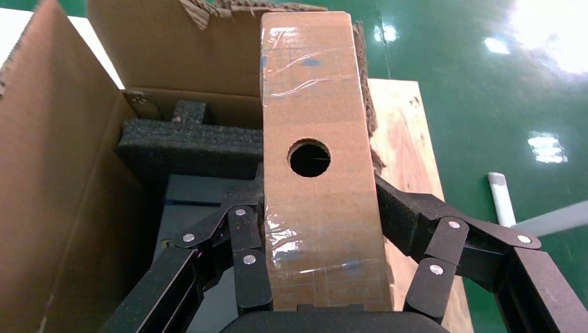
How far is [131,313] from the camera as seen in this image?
7.4 cm

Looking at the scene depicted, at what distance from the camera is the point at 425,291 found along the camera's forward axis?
7.8 centimetres

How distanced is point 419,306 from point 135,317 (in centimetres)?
6.9

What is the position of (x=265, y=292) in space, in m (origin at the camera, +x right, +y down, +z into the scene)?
(-0.008, 0.032, 0.079)

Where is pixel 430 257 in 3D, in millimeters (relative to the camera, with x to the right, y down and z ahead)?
(40, 26, 90)

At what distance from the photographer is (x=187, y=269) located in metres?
0.091

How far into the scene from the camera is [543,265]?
87 mm

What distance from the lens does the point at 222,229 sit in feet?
0.366

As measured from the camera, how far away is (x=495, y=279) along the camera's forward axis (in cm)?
10.2

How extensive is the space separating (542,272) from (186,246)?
10.5 centimetres

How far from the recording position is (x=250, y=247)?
9.5 cm

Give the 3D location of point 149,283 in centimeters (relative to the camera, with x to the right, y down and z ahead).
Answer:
(-4.0, 3.1, 8.2)

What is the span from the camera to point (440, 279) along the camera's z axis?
3.19 inches

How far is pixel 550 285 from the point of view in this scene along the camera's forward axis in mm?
80
